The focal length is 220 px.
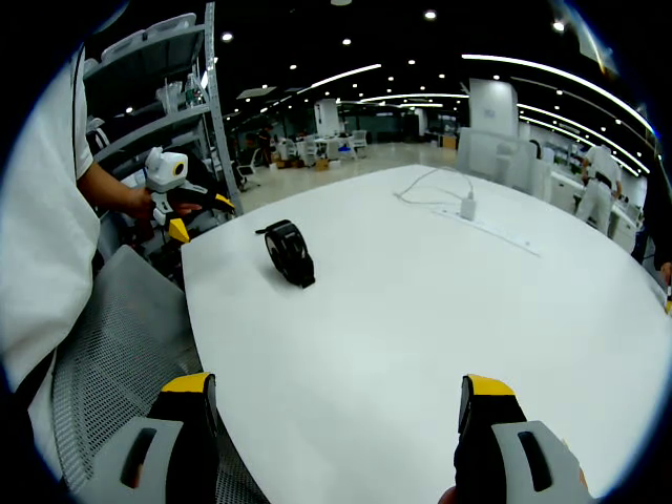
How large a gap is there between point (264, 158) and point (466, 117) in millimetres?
5116

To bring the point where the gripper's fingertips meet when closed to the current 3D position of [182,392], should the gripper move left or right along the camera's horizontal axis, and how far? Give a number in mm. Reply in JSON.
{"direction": "left", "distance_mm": 74}

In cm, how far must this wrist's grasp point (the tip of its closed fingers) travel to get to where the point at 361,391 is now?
9.1

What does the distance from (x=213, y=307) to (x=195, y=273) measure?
14.0 cm

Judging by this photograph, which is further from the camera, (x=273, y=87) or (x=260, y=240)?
(x=273, y=87)

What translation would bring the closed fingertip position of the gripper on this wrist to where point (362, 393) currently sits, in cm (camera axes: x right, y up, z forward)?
(1.9, -6.0, 6.5)

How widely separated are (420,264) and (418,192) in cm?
37.5

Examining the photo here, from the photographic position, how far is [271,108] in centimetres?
445.1

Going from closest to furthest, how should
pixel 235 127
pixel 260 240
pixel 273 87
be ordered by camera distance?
1. pixel 260 240
2. pixel 273 87
3. pixel 235 127

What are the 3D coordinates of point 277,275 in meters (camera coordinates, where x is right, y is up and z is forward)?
(-0.099, -0.014, 0.352)

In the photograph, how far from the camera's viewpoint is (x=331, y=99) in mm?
4478

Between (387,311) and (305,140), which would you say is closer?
(387,311)

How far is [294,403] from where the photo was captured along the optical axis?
0.606ft

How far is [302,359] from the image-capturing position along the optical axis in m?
0.23

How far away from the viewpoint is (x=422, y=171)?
85.3 centimetres

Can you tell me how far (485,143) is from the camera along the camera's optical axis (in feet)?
2.74

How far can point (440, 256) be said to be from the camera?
13.97 inches

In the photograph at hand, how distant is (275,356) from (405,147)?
18.440 ft

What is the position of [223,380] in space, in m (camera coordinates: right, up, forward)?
(-0.131, -0.129, 0.204)

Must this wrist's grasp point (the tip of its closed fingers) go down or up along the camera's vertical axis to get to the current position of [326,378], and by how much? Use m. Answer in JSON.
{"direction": "down", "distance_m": 0.052}

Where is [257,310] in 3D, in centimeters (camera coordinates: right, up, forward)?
(-11.3, -6.0, 29.3)

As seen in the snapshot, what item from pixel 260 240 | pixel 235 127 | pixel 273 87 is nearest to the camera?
pixel 260 240

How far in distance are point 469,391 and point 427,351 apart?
15.0 centimetres

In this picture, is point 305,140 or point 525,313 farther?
point 305,140

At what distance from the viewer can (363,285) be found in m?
0.32

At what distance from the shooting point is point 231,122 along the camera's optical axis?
425.1 cm

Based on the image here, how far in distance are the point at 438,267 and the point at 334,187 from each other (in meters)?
0.50
